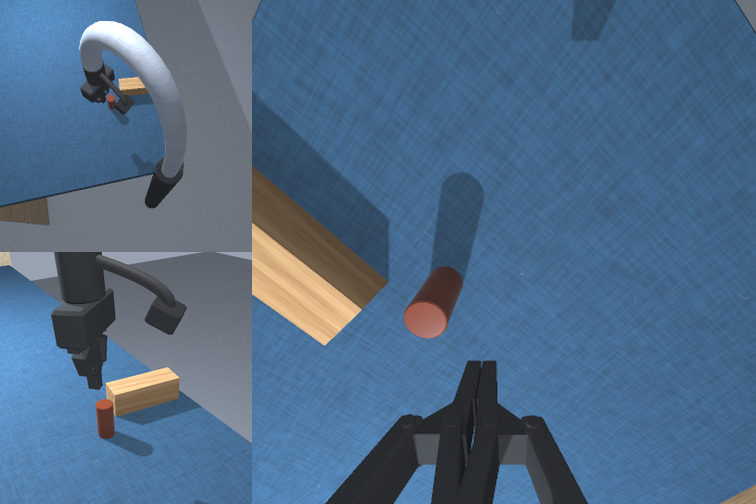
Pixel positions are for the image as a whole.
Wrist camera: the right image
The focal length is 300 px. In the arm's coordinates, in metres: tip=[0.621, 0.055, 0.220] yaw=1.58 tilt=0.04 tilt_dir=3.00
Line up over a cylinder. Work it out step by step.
Cylinder: at (433, 302)
Going straight down, the gripper lands at: (498, 272)
Error right in the picture ≈ -0.038 m
Error up in the picture ≈ 0.004 m
Picture right, in the arm's axes = (cos(yaw), sin(yaw)) = (cos(1.58), sin(1.58)) = (-0.009, 1.000)
Picture up, in the arm's axes = (-sin(yaw), cos(yaw)) = (-1.000, -0.009)
Move = error right × picture right + error up × picture up = -0.038 × (-0.009, 1.000) + 0.004 × (-1.000, -0.009) = (-0.004, -0.038) m
Target = tip + move = (0.621, 0.055) + (-0.004, -0.038) = (0.617, 0.017) m
Length of the move = √((-0.004)² + (-0.038)²) = 0.038 m
Lined up to begin with (within 0.02 m)? 0.038 ≥ 0.02, so no
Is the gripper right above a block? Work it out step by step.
Block: at (260, 239)
Going straight down, the gripper lands at: (498, 272)
Error right in the picture ≈ -0.147 m
Error up in the picture ≈ 0.041 m
Picture right, in the arm's axes = (cos(yaw), sin(yaw)) = (cos(1.58), sin(1.58)) = (-0.009, 1.000)
Picture up, in the arm's axes = (-sin(yaw), cos(yaw)) = (-1.000, -0.009)
Move = error right × picture right + error up × picture up = -0.147 × (-0.009, 1.000) + 0.041 × (-1.000, -0.009) = (-0.040, -0.147) m
Target = tip + move = (0.621, 0.055) + (-0.040, -0.147) = (0.581, -0.092) m
Length of the move = √((-0.040)² + (-0.147)²) = 0.152 m
Lined up (within 0.02 m)? 0.152 ≥ 0.02, so no
